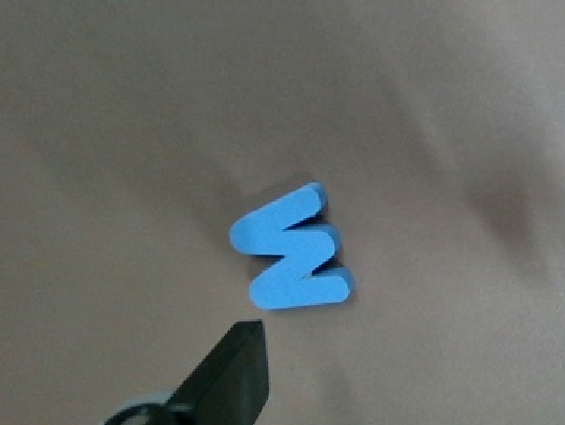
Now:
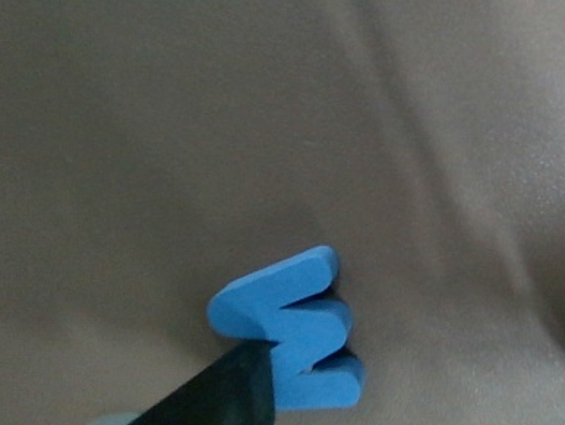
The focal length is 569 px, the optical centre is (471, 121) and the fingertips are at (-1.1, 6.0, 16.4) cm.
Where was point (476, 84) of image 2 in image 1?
[428, 39]
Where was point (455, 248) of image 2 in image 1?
[419, 175]
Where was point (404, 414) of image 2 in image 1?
[384, 305]
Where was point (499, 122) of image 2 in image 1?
[449, 68]
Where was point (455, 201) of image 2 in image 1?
[418, 139]
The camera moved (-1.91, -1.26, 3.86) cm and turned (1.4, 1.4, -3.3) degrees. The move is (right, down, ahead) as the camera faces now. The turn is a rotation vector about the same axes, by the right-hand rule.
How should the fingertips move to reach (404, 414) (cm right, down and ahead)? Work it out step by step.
Match in image 1: (384, 305)
Lens distortion: small
With the camera's turn undone = (384, 305) rotated by (-1.4, -1.4, 3.3) degrees = (358, 316)
Disparity in y = 316 - 414 = -98 px
Pixels from centre = 316 - 121 = 195 px
Depth = (focal length × move down - pixels from centre × move ahead) / disparity = (569 × (-1.26) - 195 × 3.86) / (-98) = (-716.94 - 752.7) / (-98) = -1469.64 / (-98) = 15.0 cm
Right of the camera = (x - centre x) × depth / focal length = (404 - 471) × 15.0 / 569 = -1.8 cm
Down from the camera = (y - centre y) × depth / focal length = (414 - 121) × 15.0 / 569 = 7.7 cm
From the fingertips = (right, down, depth) - fingertips = (-1.8, 7.7, 15.0) - (-1.1, 6.0, 16.4) = (-0.7, 1.7, -1.4) cm
If I closed now, would that point be between the fingertips? maybe
